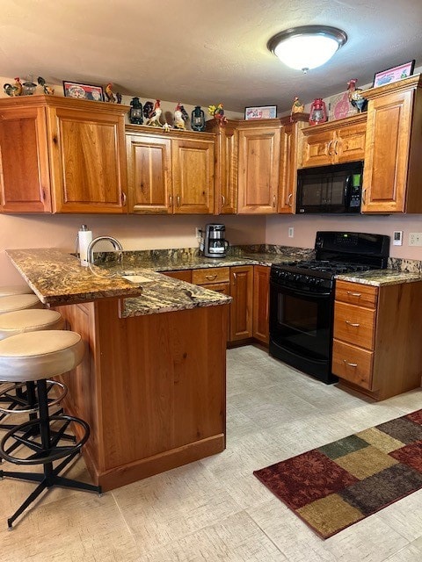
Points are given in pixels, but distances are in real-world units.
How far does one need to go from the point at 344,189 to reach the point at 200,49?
1531 millimetres

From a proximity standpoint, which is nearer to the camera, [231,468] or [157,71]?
[231,468]

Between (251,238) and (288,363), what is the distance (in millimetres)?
1639

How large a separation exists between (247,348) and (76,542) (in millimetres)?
2619

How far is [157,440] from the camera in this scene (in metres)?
2.00

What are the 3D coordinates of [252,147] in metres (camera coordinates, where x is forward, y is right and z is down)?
(3.79, 0.41, -1.33)

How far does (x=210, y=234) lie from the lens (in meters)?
3.99

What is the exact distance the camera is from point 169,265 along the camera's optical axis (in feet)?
11.7

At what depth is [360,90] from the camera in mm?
2992

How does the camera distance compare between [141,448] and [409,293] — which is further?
[409,293]

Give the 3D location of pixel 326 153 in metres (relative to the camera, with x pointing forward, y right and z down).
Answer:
(3.35, 1.01, -1.12)

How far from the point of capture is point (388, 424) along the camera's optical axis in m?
2.51

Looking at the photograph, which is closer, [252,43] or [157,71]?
[252,43]

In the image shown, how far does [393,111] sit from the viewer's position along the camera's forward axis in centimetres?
271

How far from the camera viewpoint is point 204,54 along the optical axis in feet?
8.59

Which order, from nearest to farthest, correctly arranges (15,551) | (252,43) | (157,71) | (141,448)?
1. (15,551)
2. (141,448)
3. (252,43)
4. (157,71)

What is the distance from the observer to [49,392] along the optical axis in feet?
9.57

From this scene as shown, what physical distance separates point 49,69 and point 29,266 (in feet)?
5.56

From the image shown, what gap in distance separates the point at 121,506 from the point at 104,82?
3124 millimetres

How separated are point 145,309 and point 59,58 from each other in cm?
208

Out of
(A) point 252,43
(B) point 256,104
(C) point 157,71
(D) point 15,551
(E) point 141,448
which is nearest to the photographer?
(D) point 15,551

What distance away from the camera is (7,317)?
2.09 m

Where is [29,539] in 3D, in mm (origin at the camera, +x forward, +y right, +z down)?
(1602, -759, 1082)
